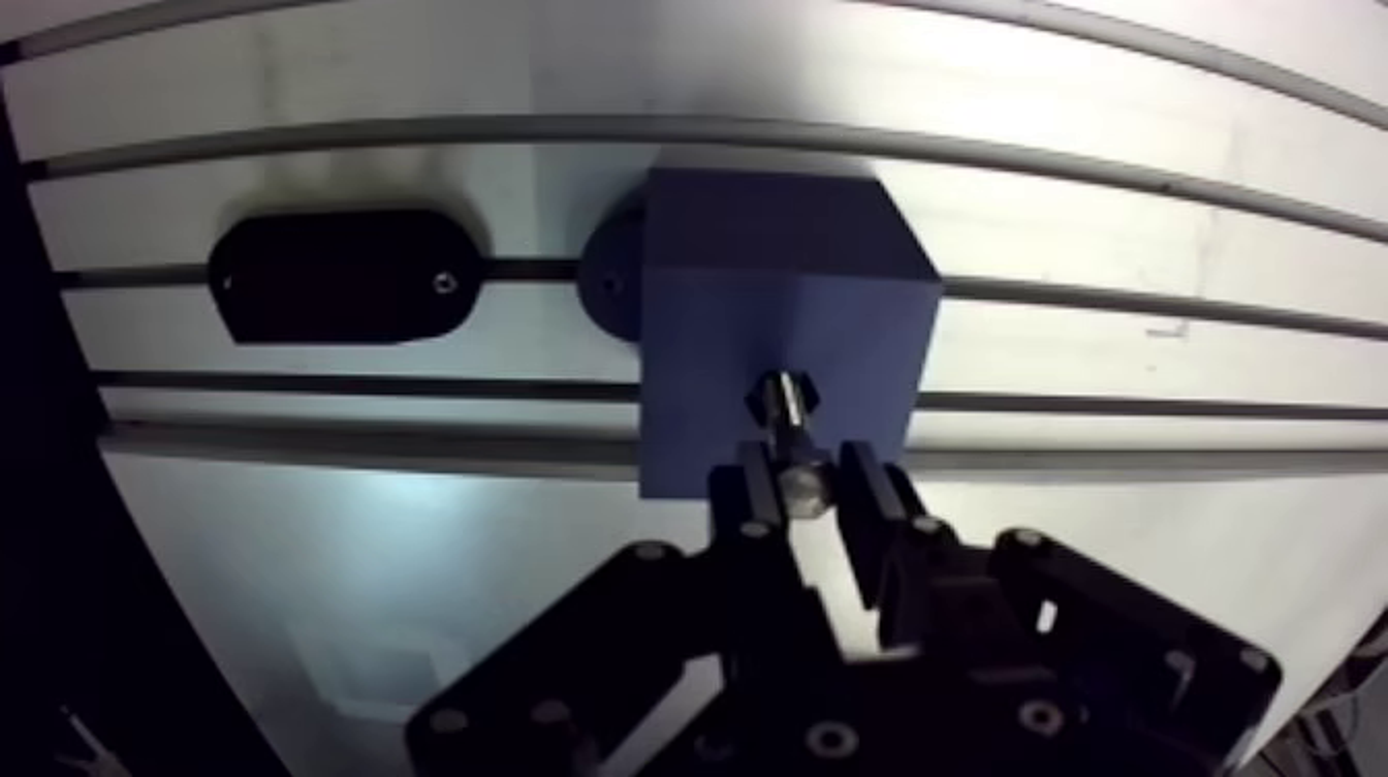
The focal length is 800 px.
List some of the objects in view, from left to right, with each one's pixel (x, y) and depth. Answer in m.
1. black plastic part: [356, 277], 0.246 m
2. black plastic part: [610, 267], 0.251 m
3. blue box: [746, 275], 0.187 m

